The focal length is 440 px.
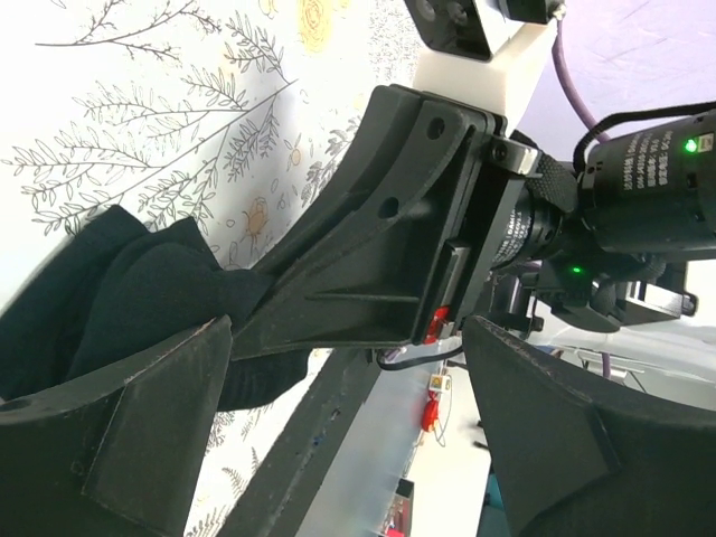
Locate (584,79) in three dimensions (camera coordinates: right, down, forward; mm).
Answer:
(302, -247, 556)

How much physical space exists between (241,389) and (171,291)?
0.056 meters

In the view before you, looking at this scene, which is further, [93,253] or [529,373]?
[93,253]

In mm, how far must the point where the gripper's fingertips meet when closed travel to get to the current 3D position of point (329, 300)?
30

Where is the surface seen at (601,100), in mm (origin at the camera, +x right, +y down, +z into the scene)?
(326, -223, 561)

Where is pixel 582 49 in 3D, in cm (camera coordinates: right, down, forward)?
(28.9, -27.6, 53.7)

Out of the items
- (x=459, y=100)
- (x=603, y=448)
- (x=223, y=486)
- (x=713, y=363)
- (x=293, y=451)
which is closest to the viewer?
(x=603, y=448)

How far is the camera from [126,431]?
8.2 centimetres

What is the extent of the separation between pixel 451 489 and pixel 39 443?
2.651m

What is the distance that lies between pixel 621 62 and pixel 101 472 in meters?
0.658

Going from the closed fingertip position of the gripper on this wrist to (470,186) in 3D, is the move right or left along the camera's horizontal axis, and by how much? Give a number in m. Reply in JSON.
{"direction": "right", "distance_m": 0.047}

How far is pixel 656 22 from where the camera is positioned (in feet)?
1.627

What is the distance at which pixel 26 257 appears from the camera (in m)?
0.124

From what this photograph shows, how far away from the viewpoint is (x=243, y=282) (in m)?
0.160

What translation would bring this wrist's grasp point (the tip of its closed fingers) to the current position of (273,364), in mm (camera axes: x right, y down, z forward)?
(-30, 20, 33)

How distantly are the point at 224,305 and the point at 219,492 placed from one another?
5.71 inches

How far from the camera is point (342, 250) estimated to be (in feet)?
0.542

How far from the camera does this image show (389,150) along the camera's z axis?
177 millimetres

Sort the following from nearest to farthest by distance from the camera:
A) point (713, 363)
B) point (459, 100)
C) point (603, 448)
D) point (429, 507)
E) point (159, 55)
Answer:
point (603, 448) < point (159, 55) < point (459, 100) < point (713, 363) < point (429, 507)

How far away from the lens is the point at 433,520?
7.515 ft

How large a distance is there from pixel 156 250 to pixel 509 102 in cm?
13.7

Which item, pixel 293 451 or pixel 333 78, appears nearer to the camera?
pixel 333 78

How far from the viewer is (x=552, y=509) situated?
3.35 inches

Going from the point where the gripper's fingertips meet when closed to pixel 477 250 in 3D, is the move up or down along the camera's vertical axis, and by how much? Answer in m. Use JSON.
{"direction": "up", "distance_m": 0.027}

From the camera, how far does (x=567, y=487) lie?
79 millimetres

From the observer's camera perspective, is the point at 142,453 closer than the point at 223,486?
Yes

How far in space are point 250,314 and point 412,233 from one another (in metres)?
0.072
